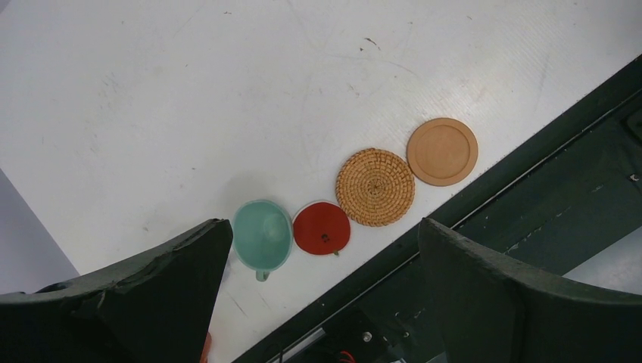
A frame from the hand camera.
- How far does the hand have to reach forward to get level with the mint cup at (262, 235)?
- About 16.9 cm
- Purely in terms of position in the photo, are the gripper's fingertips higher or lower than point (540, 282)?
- Higher
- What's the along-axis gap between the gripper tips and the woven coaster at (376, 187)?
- About 20.6 cm
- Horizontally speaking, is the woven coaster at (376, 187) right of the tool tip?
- Yes
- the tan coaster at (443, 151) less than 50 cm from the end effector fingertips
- Yes
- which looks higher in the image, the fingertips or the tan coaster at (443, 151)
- The tan coaster at (443, 151)
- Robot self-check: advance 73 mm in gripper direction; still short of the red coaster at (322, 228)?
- Yes
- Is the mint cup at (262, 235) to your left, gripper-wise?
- Yes
